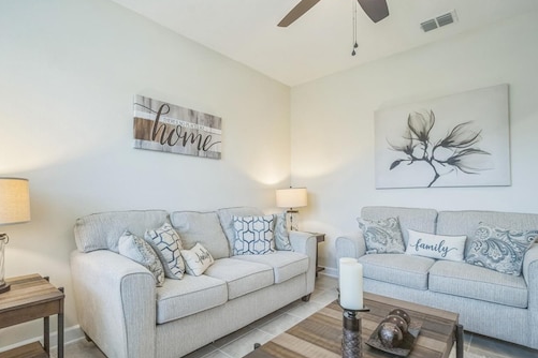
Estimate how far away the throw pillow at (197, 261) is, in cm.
220.0
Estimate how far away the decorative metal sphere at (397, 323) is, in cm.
132.1
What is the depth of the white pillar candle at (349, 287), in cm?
92.9
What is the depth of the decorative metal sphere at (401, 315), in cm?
144.3
